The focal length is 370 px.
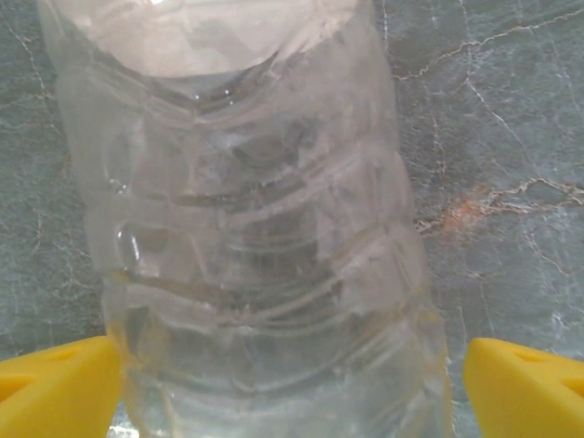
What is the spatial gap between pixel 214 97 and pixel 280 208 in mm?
38

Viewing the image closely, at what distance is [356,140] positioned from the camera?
0.12m

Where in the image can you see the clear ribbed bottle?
[257, 229]

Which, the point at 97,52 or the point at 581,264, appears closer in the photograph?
the point at 97,52

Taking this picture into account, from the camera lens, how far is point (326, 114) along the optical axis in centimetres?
11.3

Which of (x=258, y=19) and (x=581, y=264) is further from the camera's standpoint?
(x=581, y=264)

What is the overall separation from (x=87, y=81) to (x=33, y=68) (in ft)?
0.05

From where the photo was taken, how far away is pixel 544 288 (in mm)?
128

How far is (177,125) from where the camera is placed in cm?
10.7

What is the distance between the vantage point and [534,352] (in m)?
0.08

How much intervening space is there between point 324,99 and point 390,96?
2.2 cm

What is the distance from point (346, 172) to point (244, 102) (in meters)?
0.04

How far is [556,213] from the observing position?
0.419 feet

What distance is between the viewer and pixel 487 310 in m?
0.12

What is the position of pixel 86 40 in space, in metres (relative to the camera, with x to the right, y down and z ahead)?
(-0.059, -0.052, 0.104)

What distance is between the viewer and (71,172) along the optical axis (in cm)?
10.4

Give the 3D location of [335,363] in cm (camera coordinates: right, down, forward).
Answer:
(1.4, 4.5, 11.4)
